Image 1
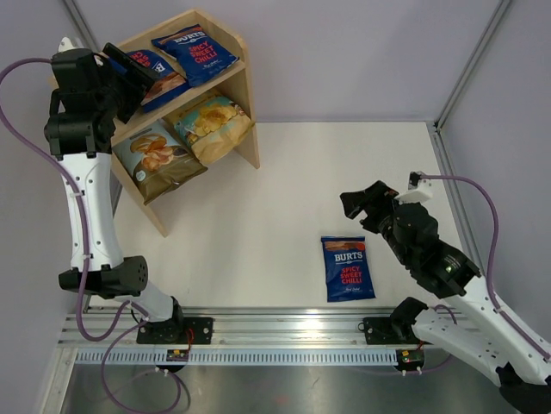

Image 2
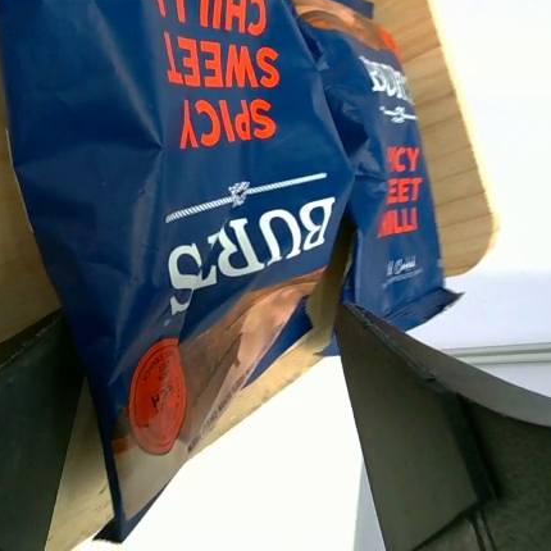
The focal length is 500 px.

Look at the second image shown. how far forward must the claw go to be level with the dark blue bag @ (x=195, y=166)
25 mm
